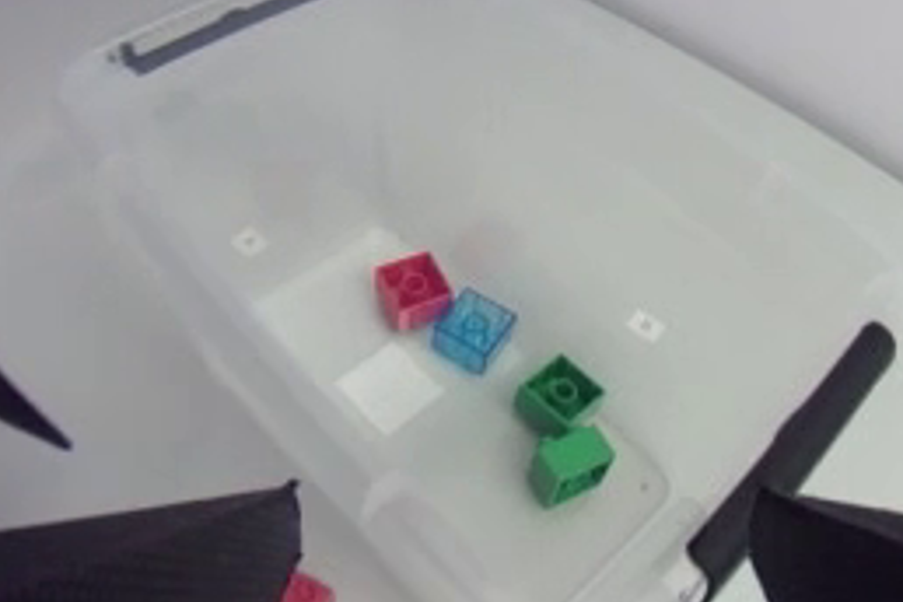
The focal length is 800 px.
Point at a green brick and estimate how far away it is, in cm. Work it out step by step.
Location: (572, 463)
Opposite edges: (529, 483), (607, 444)
Span in the image = √((607 − 529)² + (483 − 444)²) = 87 px
Actual span ≈ 4.0 cm
Depth = focal length × actual span ÷ span in the image = 800 × 4.0 ÷ 87 = 36.8 cm
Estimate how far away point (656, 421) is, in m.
0.403
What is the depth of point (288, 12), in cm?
32.8
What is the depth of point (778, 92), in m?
0.614
